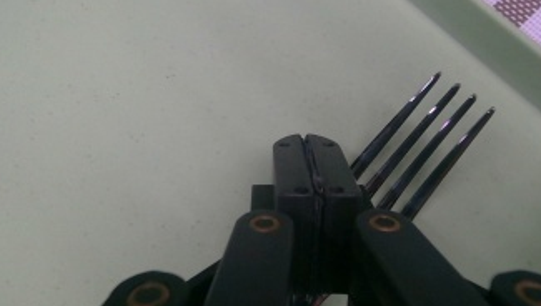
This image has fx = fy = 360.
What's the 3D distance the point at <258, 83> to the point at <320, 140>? 3.8 centimetres
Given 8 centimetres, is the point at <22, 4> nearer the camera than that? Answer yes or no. No
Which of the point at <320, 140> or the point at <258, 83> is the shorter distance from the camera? The point at <320, 140>
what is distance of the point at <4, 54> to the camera 12.9 centimetres
